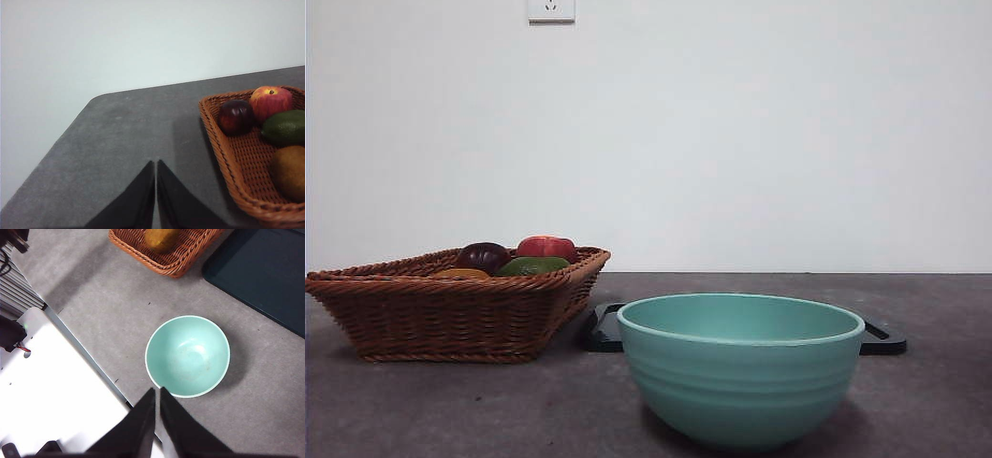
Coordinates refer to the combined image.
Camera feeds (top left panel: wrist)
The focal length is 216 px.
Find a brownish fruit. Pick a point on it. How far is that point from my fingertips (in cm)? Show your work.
Where the fingertips would meet: pixel (158, 166), depth ≈ 12.3 cm
Brownish fruit: pixel (289, 172), depth ≈ 25.0 cm
Ahead = object depth - fingertip depth = 25.0 - 12.3 = 12.7 cm
Right of the fingertips ≈ 15.3 cm
Down from the fingertips ≈ 3.7 cm
Distance = √(ahead² + right² + down²) = √(12.7² + 15.3² + 3.7²) = 20.2 cm
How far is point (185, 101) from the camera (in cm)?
60.8
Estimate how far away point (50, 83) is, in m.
0.75
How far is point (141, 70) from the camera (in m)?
0.73
